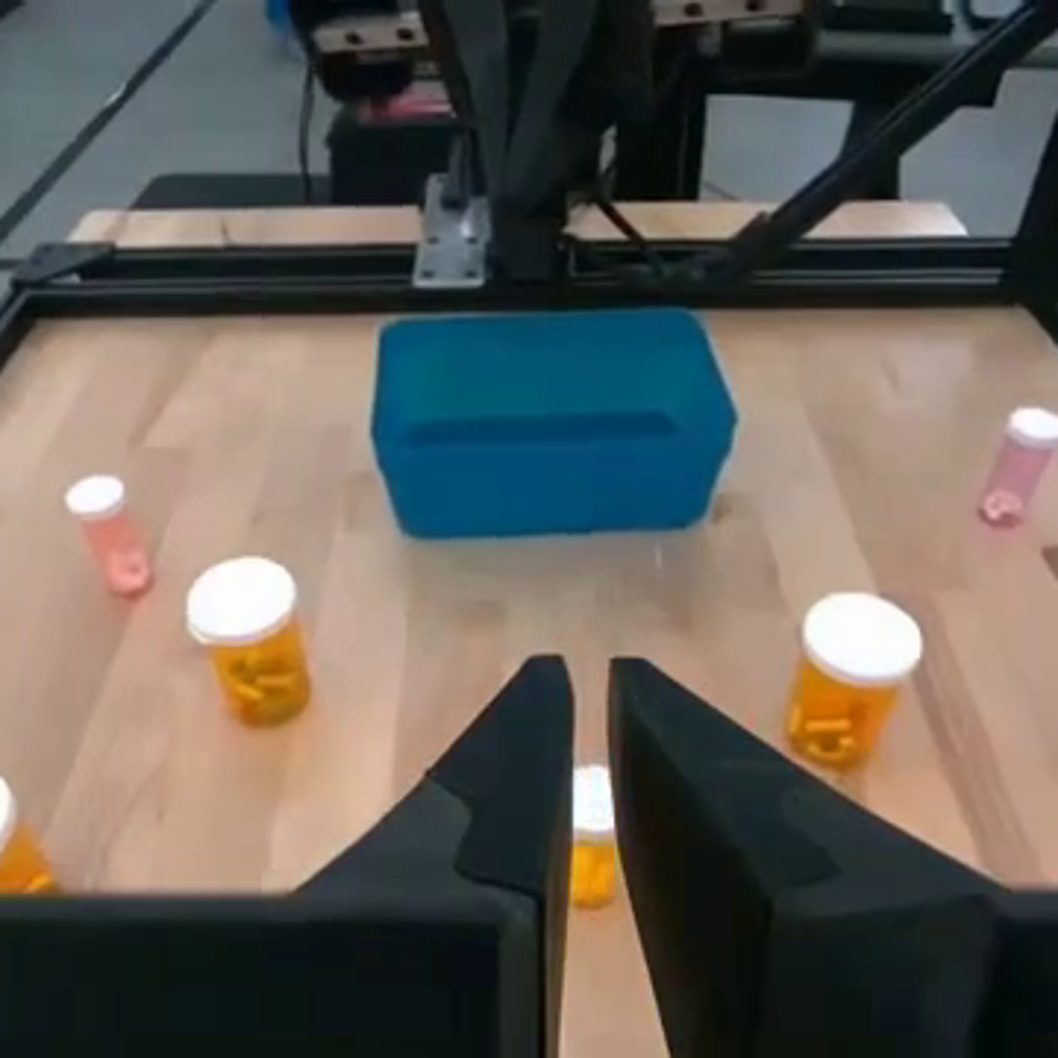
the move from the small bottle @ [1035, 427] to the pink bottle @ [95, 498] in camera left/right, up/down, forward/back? 18.1 in left, 1.4 in down, 1.1 in back
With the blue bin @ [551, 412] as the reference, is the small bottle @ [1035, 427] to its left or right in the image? right
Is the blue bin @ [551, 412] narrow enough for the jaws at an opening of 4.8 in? no
